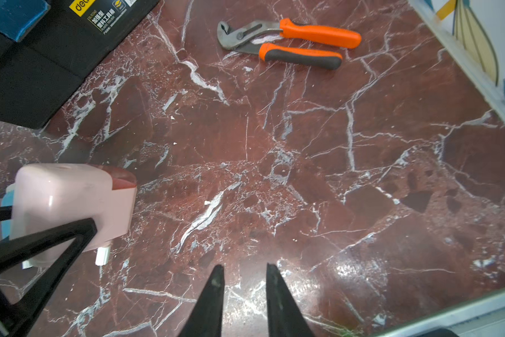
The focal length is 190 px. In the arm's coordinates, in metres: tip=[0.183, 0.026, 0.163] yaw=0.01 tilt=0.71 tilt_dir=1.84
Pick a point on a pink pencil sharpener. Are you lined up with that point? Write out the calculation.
Pink pencil sharpener: at (65, 198)
Going straight down, the gripper lands at: (271, 236)
Gap right in the picture ≈ -0.148 m
Gap up in the picture ≈ 0.036 m
Picture right, in the arm's axes = (cos(yaw), sin(yaw)) = (cos(0.01), sin(0.01)) = (1.000, 0.010)
Picture up, in the arm's axes = (-sin(yaw), cos(yaw)) = (-0.010, 1.000)
Move = gap right × picture right + gap up × picture up = -0.148 × (1.000, 0.010) + 0.036 × (-0.010, 1.000) = (-0.148, 0.035) m
Target = tip + move = (0.183, 0.026) + (-0.148, 0.035) = (0.035, 0.061) m
Distance to move = √((-0.148)² + 0.035²) = 0.152 m
Lined up (within 0.02 m)? 0.152 ≥ 0.02, so no
